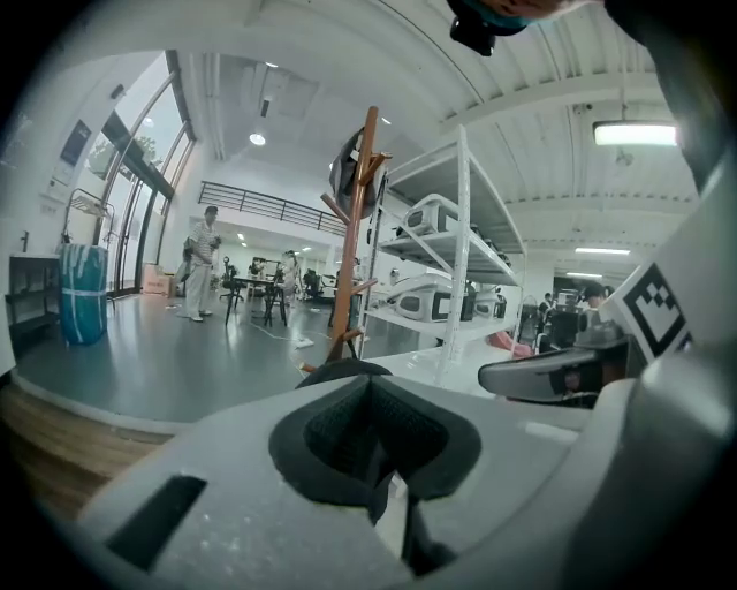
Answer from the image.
1. closer one? point (476,204) / the rack at pixel (351,242)
The rack at pixel (351,242).
2. How far does point (255,210) sit from point (282,193)?
~3.8 ft.
